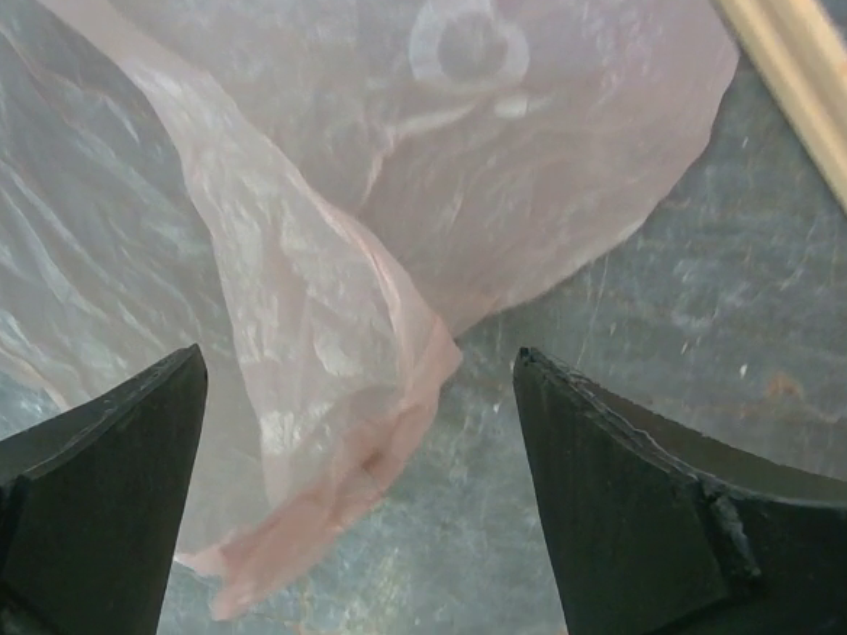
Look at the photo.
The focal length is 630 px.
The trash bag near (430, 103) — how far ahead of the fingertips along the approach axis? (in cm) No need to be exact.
Approx. 21 cm
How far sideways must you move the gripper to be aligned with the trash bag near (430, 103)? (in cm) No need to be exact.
4 cm to the right
